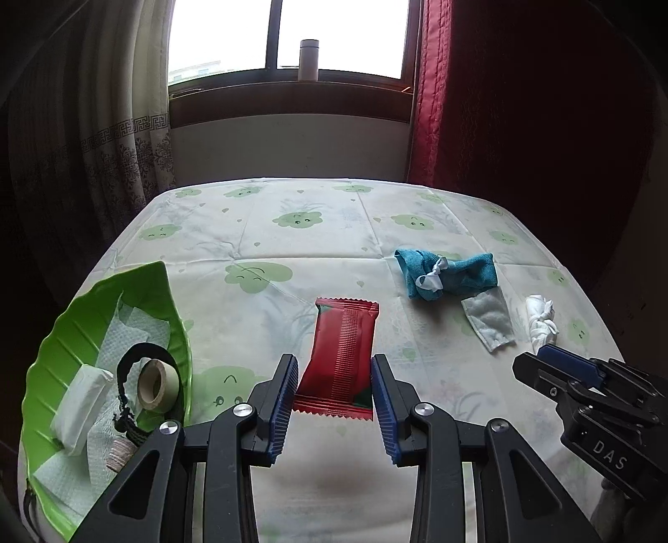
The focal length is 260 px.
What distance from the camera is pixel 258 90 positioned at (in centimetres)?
58.0

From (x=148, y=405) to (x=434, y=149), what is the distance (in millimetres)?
730

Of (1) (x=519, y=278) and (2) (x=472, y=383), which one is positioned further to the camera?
(1) (x=519, y=278)

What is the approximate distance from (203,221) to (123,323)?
20.3 cm

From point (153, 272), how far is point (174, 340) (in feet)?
0.214

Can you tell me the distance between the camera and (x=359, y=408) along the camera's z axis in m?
0.106

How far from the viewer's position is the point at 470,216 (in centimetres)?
40.6

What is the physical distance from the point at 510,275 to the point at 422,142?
20.21 inches

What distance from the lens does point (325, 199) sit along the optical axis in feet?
1.257

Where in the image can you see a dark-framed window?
(288, 37)

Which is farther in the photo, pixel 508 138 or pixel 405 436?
pixel 508 138

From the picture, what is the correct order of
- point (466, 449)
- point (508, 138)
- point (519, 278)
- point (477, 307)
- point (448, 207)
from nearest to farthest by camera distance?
1. point (466, 449)
2. point (477, 307)
3. point (519, 278)
4. point (448, 207)
5. point (508, 138)

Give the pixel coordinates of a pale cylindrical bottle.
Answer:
[309,60]

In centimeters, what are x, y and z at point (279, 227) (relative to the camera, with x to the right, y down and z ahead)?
(-7.1, -8.5, 31.3)

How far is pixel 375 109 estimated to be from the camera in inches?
26.43

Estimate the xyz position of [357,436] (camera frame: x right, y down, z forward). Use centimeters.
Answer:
(1.4, 9.2, 15.0)

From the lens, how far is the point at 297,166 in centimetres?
77.2

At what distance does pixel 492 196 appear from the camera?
1.970ft

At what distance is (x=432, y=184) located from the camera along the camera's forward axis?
1.982ft
